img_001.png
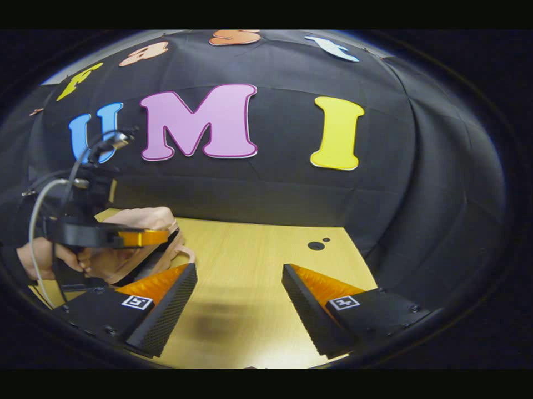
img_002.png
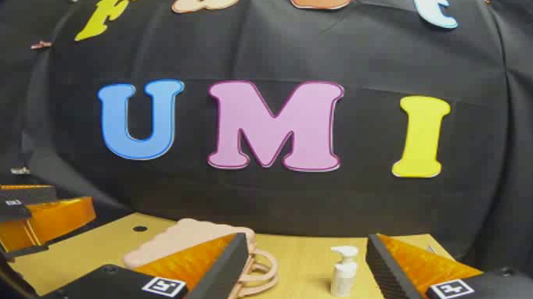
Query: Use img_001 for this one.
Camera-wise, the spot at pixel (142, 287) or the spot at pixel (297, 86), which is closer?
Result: the spot at pixel (142, 287)
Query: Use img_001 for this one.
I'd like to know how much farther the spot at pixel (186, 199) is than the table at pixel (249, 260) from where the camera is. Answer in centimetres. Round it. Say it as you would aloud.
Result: eleven centimetres
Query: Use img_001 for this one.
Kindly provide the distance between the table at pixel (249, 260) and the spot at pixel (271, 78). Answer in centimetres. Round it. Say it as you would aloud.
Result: sixty-two centimetres
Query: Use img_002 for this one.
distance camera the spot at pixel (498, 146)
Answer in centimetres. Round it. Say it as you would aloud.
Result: fifty-eight centimetres
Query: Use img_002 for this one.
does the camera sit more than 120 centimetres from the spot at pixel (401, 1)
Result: no
